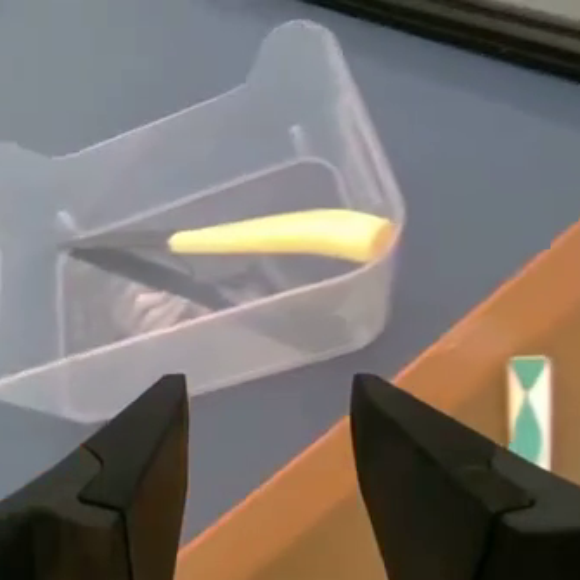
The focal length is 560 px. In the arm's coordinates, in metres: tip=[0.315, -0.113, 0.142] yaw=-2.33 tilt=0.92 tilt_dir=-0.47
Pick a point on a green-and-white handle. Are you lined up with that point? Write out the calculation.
Green-and-white handle: pixel (528, 407)
Where the gripper would land if lowered vertically: (370, 514)
Gap right in the picture ≈ 0.065 m
Gap up in the picture ≈ 0.034 m
Picture right, in the arm's axes = (cos(yaw), sin(yaw)) = (cos(-2.33), sin(-2.33)) = (-0.688, -0.725)
Picture up, in the arm's axes = (-sin(yaw), cos(yaw)) = (0.725, -0.688)
Move = gap right × picture right + gap up × picture up = 0.065 × (-0.688, -0.725) + 0.034 × (0.725, -0.688) = (-0.020, -0.071) m
Target = tip + move = (0.315, -0.113) + (-0.020, -0.071) = (0.295, -0.184) m
Distance to move = √((-0.020)² + (-0.071)²) = 0.074 m
Lined up (within 0.02 m)? 0.074 ≥ 0.02, so no
